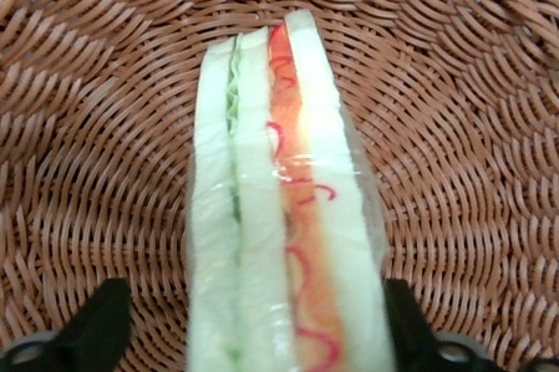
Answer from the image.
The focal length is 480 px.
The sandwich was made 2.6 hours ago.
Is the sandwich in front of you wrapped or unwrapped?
Wrapped in clear plastic
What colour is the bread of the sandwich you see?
White
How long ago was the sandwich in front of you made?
The sandwich was made 2.6 hours ago.
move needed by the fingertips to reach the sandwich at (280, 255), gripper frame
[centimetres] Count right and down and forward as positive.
[+0.8, -2.6, -3.1]
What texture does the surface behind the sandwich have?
It has a woven wicker texture, with strands radiating outward.
